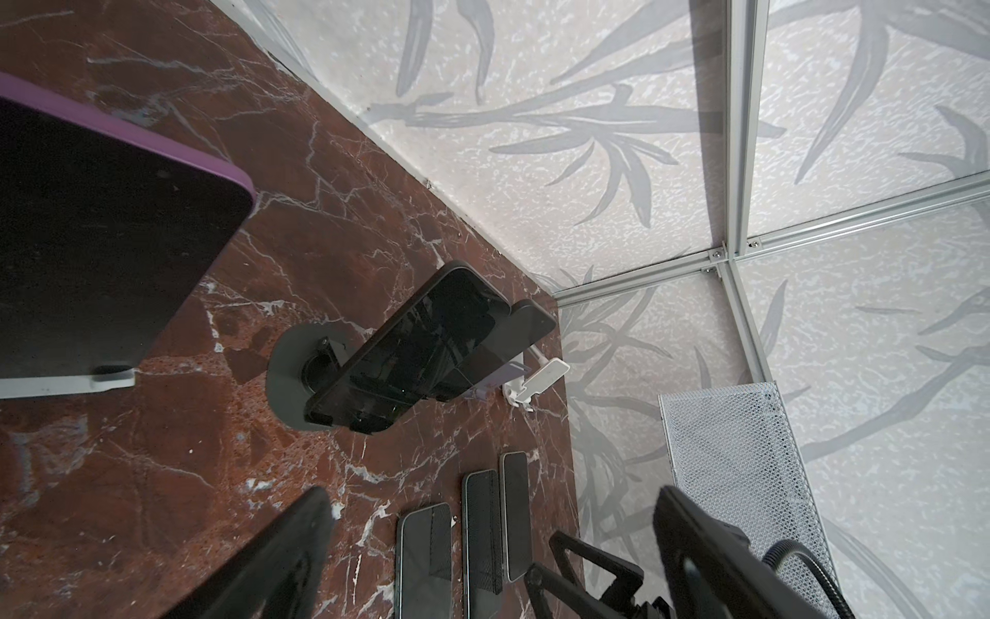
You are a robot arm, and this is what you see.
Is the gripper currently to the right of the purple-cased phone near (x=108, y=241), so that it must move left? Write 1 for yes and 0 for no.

1

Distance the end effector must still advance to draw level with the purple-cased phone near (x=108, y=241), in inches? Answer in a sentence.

The forward distance from the fingertips along the gripper's axis to the purple-cased phone near (x=108, y=241) is 2.3 in.

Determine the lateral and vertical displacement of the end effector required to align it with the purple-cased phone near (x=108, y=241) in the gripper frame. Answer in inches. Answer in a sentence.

The alignment correction needed for the purple-cased phone near (x=108, y=241) in the gripper frame is 5.2 in left and 2.1 in up.

